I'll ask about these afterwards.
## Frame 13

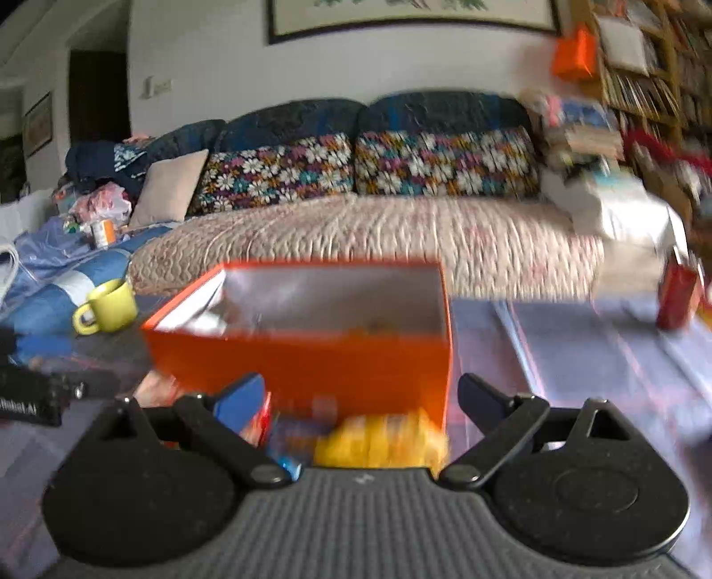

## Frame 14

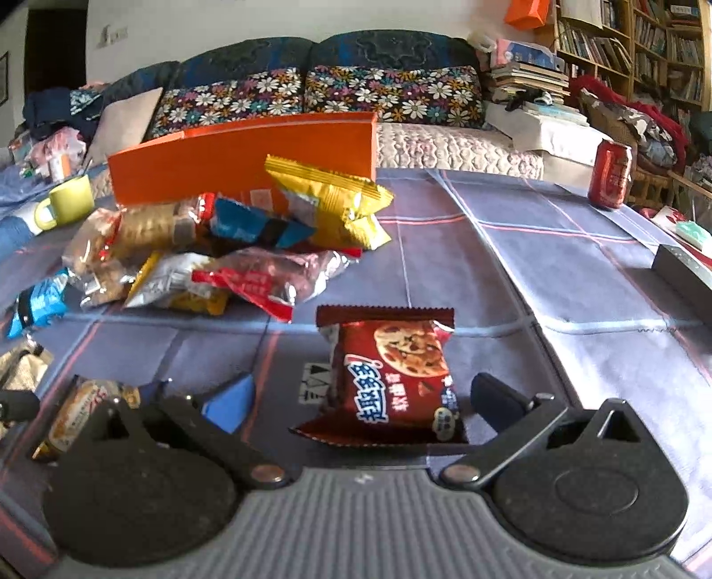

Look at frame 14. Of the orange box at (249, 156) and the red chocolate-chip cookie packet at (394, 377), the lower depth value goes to the red chocolate-chip cookie packet.
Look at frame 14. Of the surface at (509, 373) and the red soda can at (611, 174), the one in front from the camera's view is the surface at (509, 373).
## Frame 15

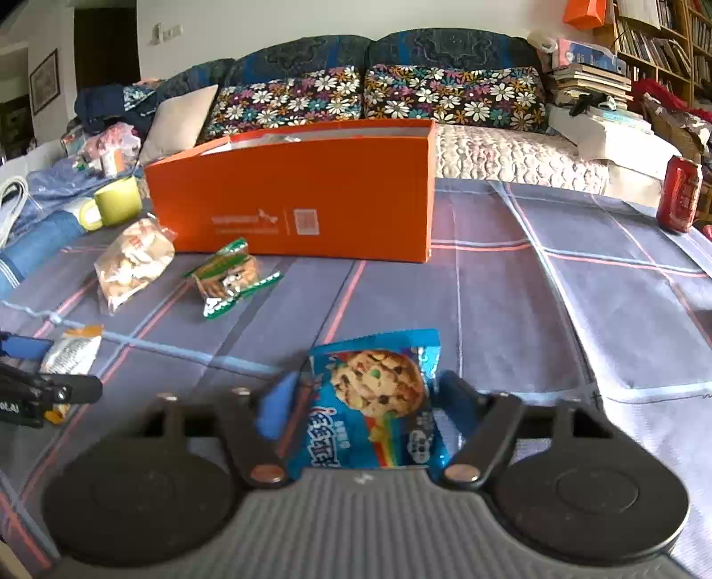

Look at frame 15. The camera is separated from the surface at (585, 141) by 740 mm.
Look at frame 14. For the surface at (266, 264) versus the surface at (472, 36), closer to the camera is the surface at (266, 264).
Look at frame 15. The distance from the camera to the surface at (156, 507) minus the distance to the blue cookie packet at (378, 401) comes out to -73 mm.
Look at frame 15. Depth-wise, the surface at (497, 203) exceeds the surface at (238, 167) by 133 mm.
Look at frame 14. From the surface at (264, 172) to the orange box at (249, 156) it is 20 mm.
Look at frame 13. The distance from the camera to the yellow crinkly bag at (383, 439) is 197 mm.
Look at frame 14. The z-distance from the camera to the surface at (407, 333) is 136 mm.
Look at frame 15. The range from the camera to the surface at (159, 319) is 229 mm.
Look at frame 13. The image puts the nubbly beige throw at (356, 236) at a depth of 867 mm.
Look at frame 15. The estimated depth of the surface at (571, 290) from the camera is 227 mm.
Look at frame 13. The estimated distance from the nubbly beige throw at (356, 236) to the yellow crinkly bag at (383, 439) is 714 mm.
